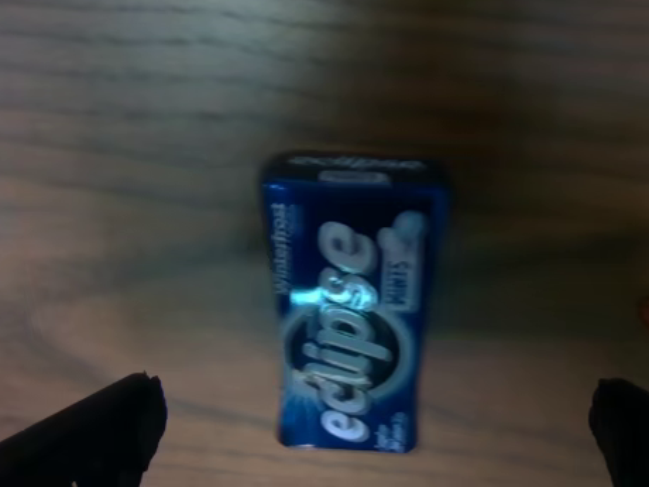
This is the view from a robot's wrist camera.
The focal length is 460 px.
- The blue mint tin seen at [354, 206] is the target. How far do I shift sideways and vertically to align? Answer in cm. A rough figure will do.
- left by 1 centimetre, then up by 4 centimetres
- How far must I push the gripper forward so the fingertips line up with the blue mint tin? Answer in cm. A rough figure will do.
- approximately 1 centimetre
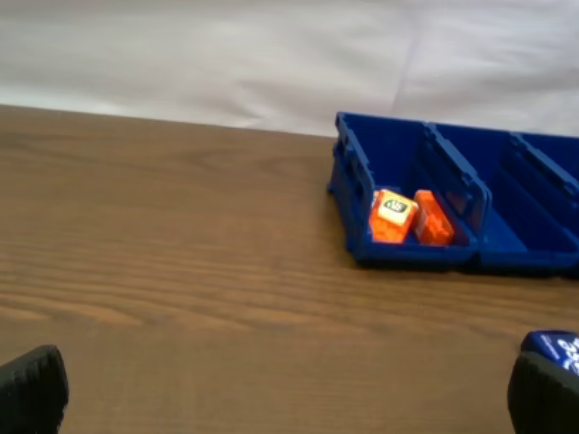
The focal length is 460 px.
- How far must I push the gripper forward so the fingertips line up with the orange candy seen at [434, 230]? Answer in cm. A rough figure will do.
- approximately 28 centimetres
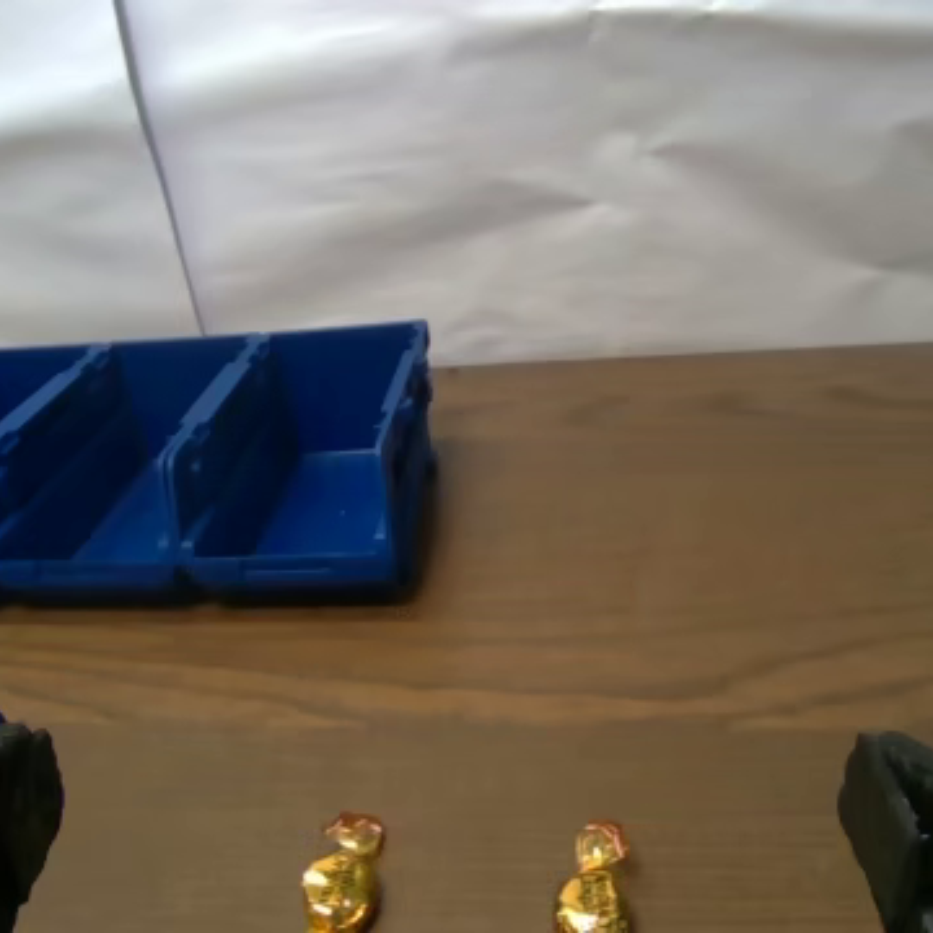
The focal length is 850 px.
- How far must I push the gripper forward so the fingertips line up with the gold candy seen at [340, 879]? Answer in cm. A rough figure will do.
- approximately 10 centimetres
